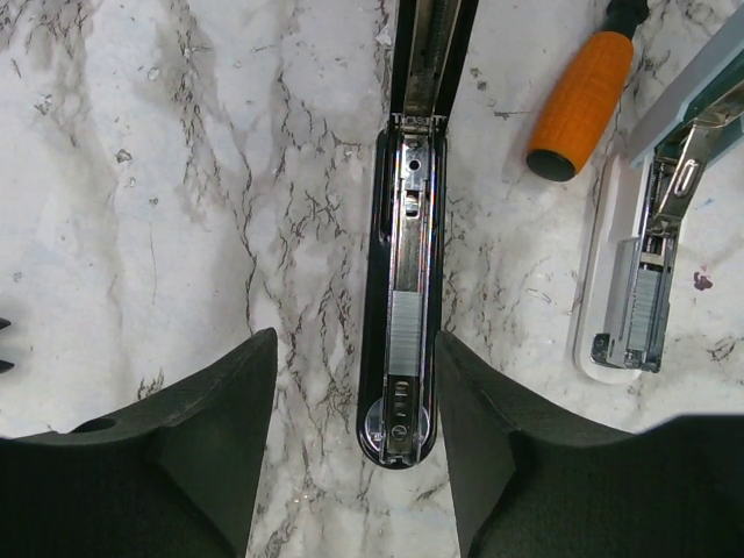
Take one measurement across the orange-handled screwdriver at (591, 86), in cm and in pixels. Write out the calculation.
Real span ~ 2.5 cm
Edges: (564, 73), (618, 100)
Apparent span = sqrt((618 - 564)**2 + (100 - 73)**2) = 60 px
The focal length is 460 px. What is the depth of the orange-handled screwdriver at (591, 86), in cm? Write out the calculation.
Distance from the camera = focal length * real span / apparent span = 460 * 2.5 / 60 = 19.2 cm
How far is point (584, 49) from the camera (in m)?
0.196
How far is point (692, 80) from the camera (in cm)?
15.6
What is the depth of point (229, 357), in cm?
11.9
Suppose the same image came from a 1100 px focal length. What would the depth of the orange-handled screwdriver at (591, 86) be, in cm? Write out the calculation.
Distance from the camera = focal length * real span / apparent span = 1100 * 2.5 / 60 = 45.8 cm
